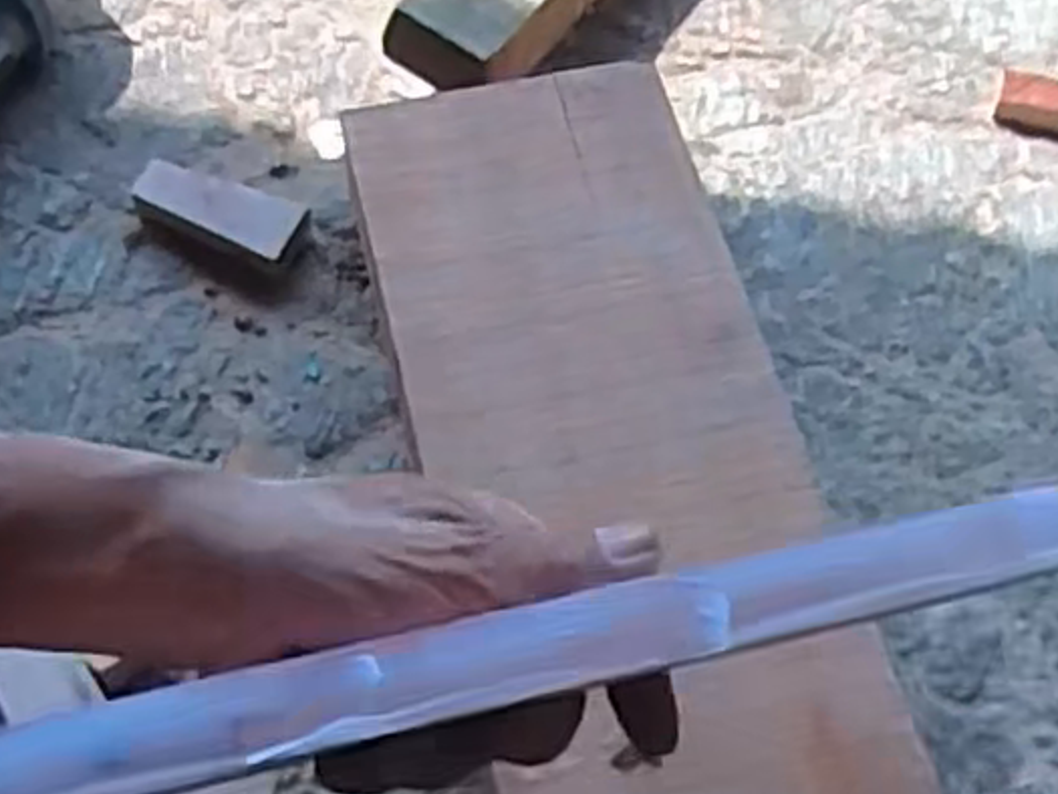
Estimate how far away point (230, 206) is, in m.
0.663
